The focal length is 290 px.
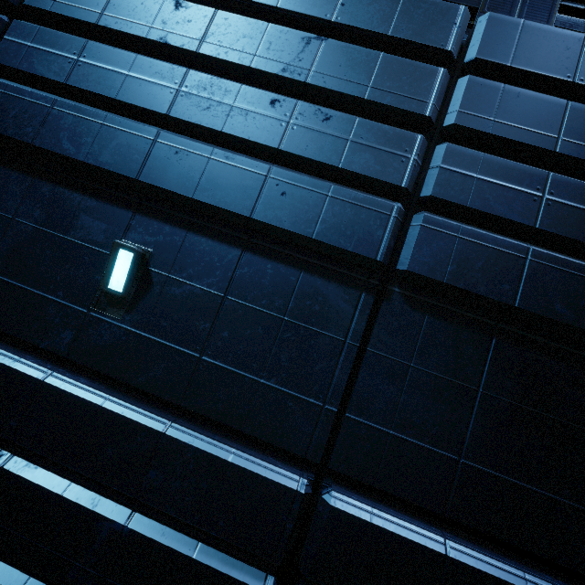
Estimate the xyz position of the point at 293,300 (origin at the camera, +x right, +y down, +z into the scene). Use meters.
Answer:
(0.02, 0.09, 3.42)

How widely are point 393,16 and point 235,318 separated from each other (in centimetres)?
428

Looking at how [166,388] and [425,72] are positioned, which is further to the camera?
[425,72]

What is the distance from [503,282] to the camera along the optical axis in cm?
312

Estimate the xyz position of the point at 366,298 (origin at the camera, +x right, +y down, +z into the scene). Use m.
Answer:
(0.85, 0.07, 3.38)

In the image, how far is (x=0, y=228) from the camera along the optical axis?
3.77m

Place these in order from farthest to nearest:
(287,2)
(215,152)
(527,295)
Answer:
(287,2) > (215,152) > (527,295)

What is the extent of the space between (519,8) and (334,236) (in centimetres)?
441

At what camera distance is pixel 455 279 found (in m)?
3.15

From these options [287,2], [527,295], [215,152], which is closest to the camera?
[527,295]

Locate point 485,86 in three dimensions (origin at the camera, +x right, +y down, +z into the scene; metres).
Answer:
(2.31, -2.46, 3.49)

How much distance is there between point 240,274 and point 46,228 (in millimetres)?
2609

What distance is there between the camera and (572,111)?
338 cm

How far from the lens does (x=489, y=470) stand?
3.04 m

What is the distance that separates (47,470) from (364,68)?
232 inches

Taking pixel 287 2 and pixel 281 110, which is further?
pixel 287 2

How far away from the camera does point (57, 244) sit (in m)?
3.69

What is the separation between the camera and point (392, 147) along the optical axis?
3.43 m

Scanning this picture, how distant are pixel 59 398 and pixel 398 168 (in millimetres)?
4564

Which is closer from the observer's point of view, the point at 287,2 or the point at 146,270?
the point at 146,270

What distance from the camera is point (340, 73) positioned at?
362cm

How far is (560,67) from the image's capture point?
3.48 m

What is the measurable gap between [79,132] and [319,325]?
3.86 meters
